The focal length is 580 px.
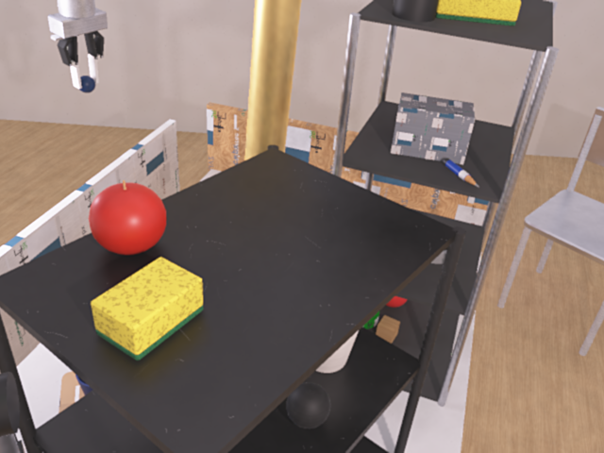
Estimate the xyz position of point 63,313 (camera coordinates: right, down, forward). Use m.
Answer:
(-0.225, 0.083, 0.552)

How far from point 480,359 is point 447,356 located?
1203 millimetres

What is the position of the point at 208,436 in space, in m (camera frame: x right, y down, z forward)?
(-0.073, 0.164, 0.452)

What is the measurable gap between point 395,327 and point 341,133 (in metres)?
0.504

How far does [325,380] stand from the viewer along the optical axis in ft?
2.655

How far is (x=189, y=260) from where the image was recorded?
24.85 inches

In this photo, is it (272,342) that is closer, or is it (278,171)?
(272,342)

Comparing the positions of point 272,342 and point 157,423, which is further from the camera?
point 272,342

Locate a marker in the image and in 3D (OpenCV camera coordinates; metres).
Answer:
(459, 171), at (0.244, -0.086, 0.889)

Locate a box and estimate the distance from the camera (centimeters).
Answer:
[433,127], 90.6 centimeters

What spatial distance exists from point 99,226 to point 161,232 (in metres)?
0.064

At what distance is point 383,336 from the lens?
121.4 cm

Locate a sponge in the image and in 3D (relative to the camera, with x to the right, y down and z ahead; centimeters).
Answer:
(479, 10), at (24.3, -29.5, 78.4)

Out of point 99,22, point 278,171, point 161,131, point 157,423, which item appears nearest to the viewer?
point 157,423

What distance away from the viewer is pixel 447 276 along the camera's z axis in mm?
747

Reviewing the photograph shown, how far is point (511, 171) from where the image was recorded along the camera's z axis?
809mm

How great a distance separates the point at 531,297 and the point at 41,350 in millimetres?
2162

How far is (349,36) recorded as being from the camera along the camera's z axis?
79.1cm

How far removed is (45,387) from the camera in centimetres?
107.5

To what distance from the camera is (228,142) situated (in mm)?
1718
